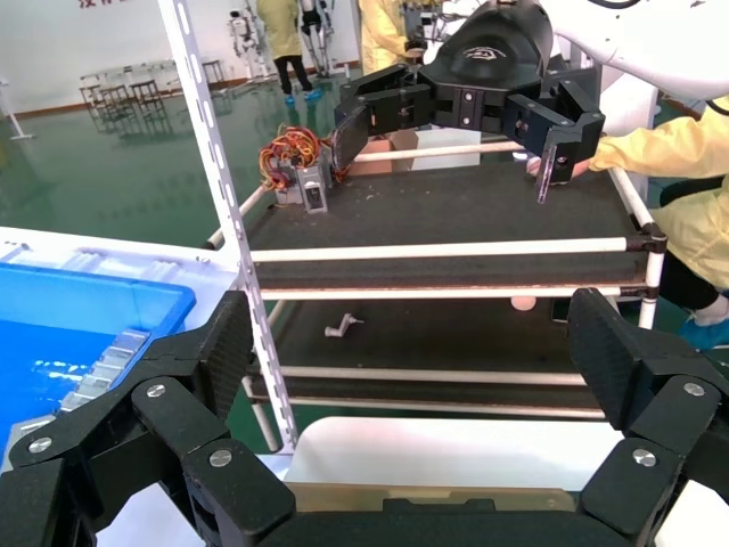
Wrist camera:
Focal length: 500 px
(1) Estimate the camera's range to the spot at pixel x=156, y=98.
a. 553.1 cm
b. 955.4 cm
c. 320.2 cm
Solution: a
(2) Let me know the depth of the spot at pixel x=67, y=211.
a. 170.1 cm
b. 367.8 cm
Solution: b
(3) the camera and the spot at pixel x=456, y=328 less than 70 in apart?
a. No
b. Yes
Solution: b
